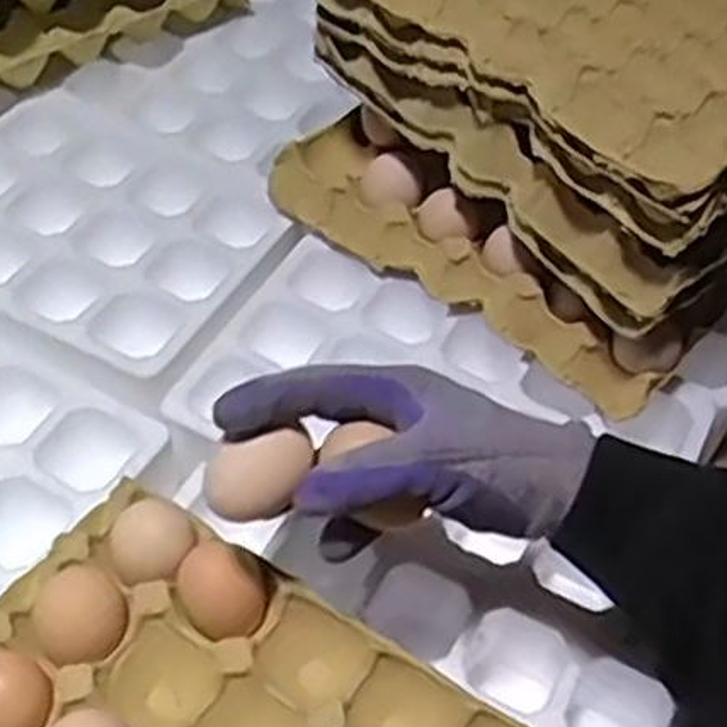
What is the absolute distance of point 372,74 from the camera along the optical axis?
25.79 inches

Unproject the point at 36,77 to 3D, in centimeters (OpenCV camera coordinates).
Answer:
(-24.7, -21.8, 81.3)

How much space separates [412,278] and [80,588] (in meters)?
0.299

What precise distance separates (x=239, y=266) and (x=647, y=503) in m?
0.373

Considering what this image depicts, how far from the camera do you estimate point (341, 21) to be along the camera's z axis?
25.72 inches

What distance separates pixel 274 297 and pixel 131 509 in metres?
0.207

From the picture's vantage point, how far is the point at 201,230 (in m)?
0.719

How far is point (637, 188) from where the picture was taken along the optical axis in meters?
0.524

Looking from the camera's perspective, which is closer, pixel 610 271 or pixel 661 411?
pixel 610 271

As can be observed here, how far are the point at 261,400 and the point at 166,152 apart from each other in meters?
0.405

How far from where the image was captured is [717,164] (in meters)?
0.493

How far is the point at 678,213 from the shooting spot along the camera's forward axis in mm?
512

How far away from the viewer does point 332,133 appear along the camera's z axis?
2.435ft

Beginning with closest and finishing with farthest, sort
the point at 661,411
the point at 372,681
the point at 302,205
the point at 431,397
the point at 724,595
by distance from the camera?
the point at 724,595 → the point at 431,397 → the point at 372,681 → the point at 661,411 → the point at 302,205

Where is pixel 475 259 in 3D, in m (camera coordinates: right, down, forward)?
(0.072, -0.066, 0.650)

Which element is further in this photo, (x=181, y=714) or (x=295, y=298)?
(x=295, y=298)

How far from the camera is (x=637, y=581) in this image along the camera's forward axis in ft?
1.364

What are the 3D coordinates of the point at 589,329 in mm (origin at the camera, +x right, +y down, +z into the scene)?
(137, -20, 613)

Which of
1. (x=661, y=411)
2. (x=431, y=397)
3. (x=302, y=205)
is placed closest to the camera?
(x=431, y=397)

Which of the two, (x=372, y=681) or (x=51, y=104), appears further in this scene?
(x=51, y=104)

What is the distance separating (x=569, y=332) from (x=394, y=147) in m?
0.182

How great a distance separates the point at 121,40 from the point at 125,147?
4.94 inches

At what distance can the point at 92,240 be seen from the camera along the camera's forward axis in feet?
2.328
